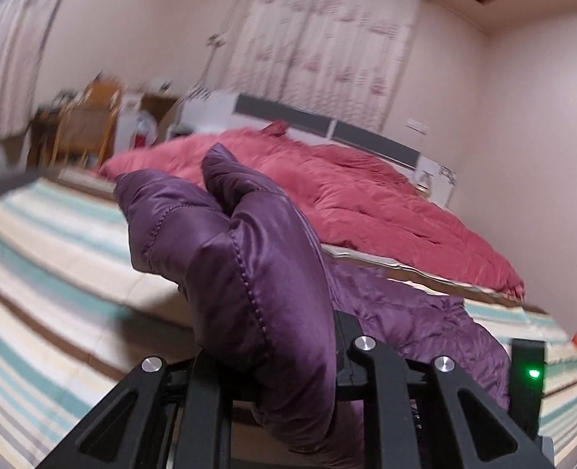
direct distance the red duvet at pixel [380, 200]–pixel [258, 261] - 2.8 ft
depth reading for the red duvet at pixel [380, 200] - 2.8 ft
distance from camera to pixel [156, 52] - 6.4 ft
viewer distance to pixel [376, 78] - 6.5 ft
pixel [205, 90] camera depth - 6.8 ft
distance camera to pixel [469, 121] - 6.7 ft
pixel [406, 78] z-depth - 6.4 ft
